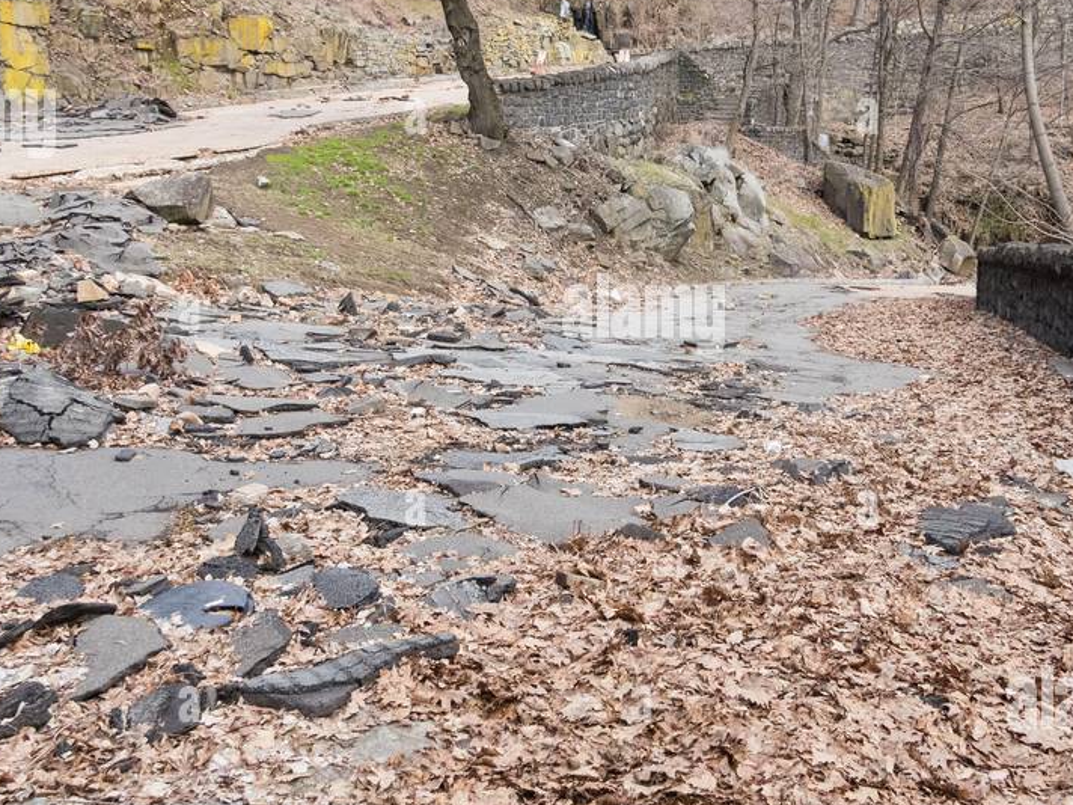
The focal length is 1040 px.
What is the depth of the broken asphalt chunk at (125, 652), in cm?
363.3
